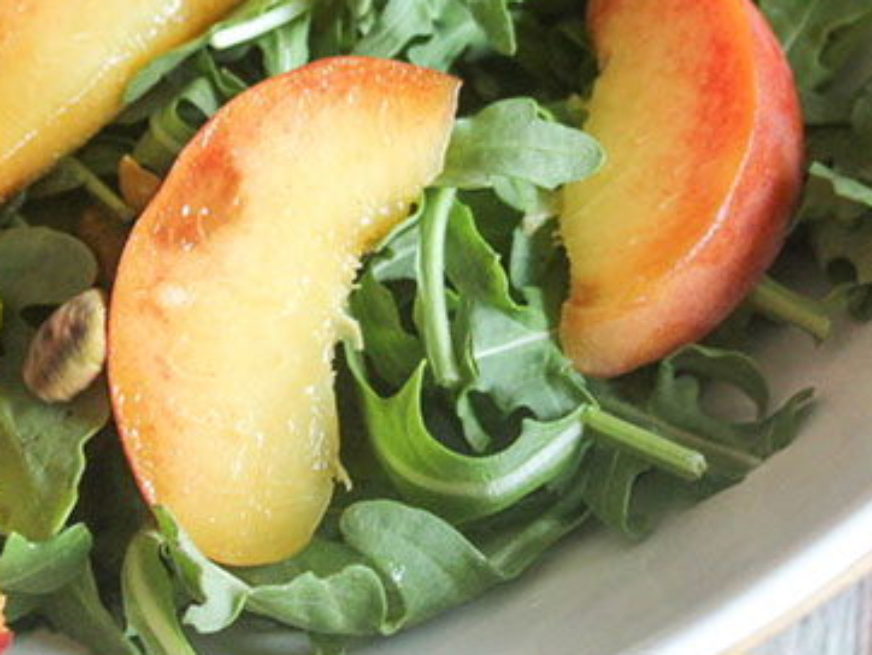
From this photo, how wide is the peach slice at (261, 294), in centimeters? Reply in plain English. The peach slice at (261, 294) is roughly 2.9 cm across.
What is the distance between the camera and the peach slice at (261, 294), in centimeters? Reply in plain English. The peach slice at (261, 294) appears at a camera distance of 34.9 cm.
Need to know how long the peach slice at (261, 294) is before moving on. I need it in centimeters. Reply in plain English. The maximum extent of the peach slice at (261, 294) is roughly 6.4 cm.
